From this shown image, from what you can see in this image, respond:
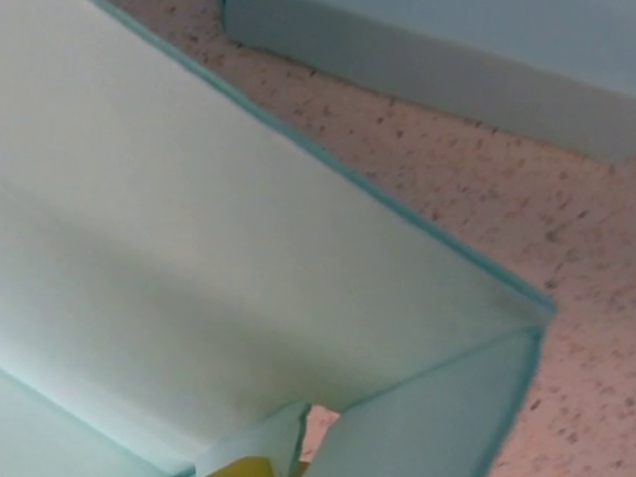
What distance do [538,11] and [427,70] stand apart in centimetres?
3.5

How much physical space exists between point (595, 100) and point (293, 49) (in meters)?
0.097

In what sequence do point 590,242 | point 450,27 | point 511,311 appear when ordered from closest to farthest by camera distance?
point 511,311 → point 450,27 → point 590,242

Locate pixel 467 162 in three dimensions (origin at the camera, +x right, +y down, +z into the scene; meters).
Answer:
(0.053, -0.027, 0.216)

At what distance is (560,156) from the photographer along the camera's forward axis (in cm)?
22.1

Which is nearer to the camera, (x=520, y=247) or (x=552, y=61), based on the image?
(x=552, y=61)

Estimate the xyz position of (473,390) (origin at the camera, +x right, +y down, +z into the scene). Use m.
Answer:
(0.017, 0.017, 0.065)

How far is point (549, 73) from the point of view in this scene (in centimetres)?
18.0

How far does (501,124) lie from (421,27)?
0.057 m

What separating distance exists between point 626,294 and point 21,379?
0.701 ft

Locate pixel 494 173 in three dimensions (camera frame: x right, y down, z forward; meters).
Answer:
(0.063, -0.023, 0.217)

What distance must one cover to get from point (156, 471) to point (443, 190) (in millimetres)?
138

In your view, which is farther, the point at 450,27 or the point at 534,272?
the point at 534,272

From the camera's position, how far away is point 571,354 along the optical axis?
213 mm

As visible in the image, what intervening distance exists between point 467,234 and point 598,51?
0.226ft

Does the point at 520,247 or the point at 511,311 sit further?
the point at 520,247

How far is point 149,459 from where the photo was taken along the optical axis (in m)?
0.180

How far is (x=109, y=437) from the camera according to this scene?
0.182 m

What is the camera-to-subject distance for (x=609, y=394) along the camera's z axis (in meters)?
0.213

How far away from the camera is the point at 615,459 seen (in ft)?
0.692

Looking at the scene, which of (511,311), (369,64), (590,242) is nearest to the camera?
(511,311)

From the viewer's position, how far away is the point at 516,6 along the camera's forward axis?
0.588 ft

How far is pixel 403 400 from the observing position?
7.6 centimetres
